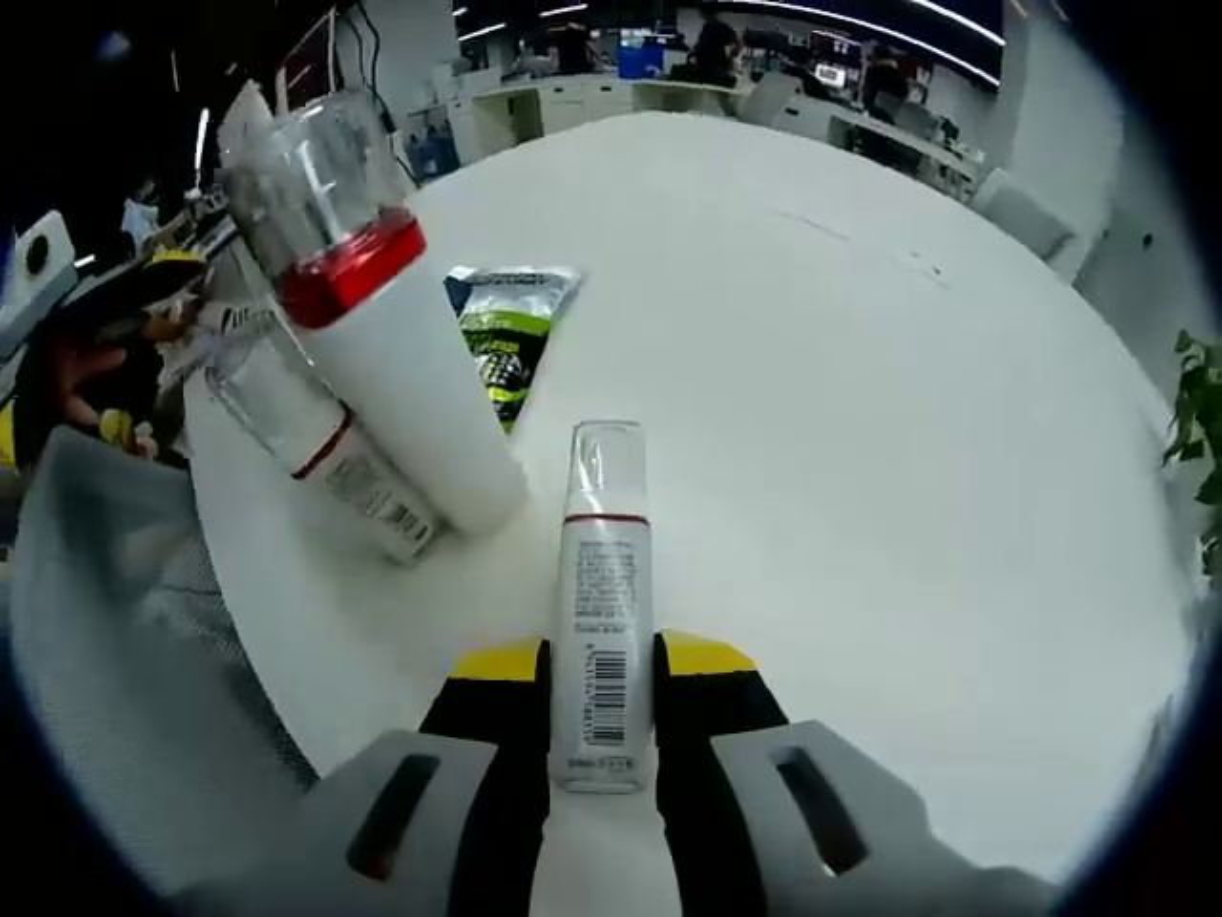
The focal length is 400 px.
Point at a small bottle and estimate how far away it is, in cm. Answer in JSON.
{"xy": [604, 640], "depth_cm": 10.1}
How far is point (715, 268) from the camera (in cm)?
27.1
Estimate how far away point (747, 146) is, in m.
0.511
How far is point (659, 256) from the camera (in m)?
0.283
